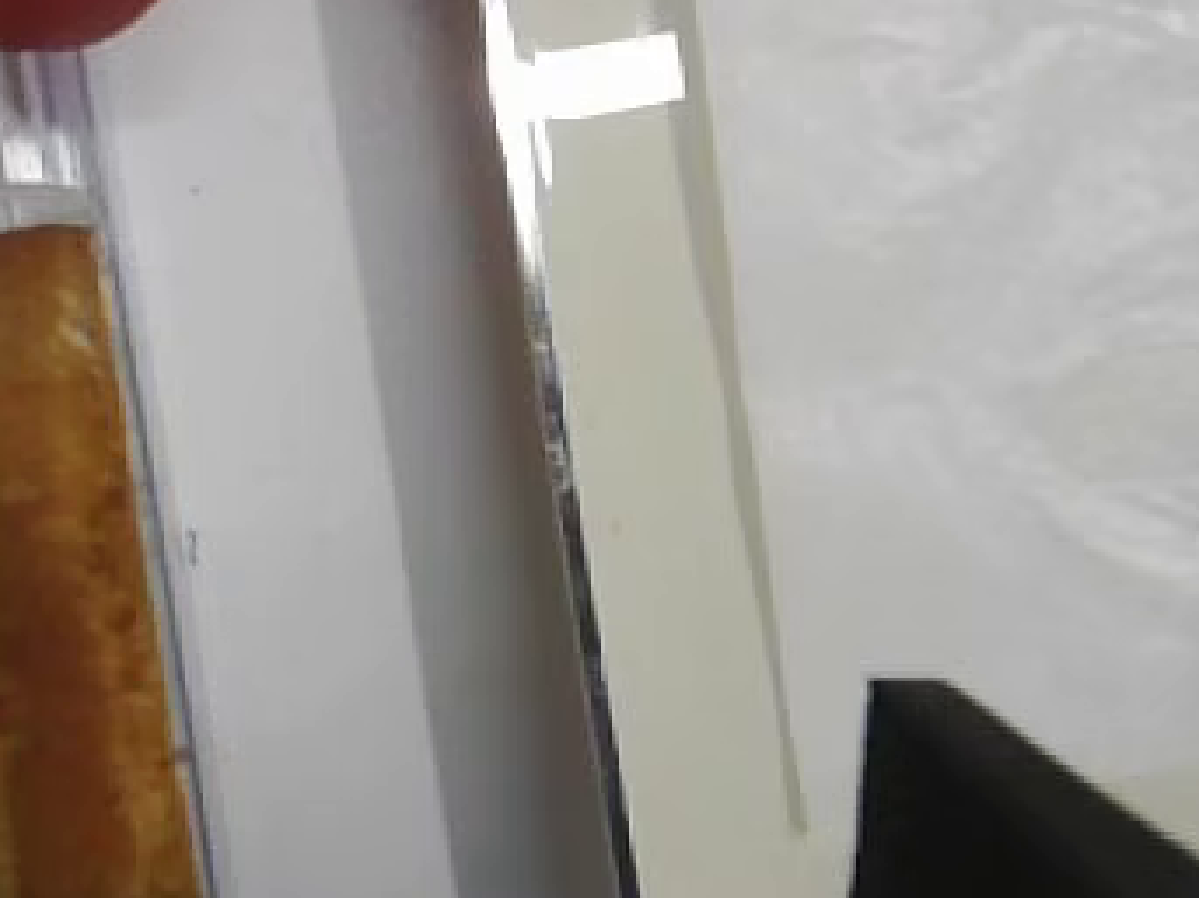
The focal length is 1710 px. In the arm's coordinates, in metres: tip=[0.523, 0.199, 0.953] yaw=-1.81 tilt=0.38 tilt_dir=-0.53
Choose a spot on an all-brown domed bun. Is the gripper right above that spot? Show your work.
All-brown domed bun: pixel (89, 843)
Where the gripper would land: (311, 587)
Gap right in the image ≈ -0.026 m
Gap up in the image ≈ -0.011 m
Image right, in the arm's axes = (cos(yaw), sin(yaw)) = (cos(-1.81), sin(-1.81)) = (-0.237, -0.972)
Image up, in the arm's axes = (-sin(yaw), cos(yaw)) = (0.972, -0.237)
Move = gap right × image right + gap up × image up = -0.026 × (-0.237, -0.972) + (-0.011) × (0.972, -0.237) = (-0.005, 0.028) m
Target = tip + move = (0.523, 0.199) + (-0.005, 0.028) = (0.518, 0.227) m
Length of the move = √((-0.005)² + 0.028²) = 0.028 m
Lined up (within 0.02 m)? 0.028 ≥ 0.02, so no
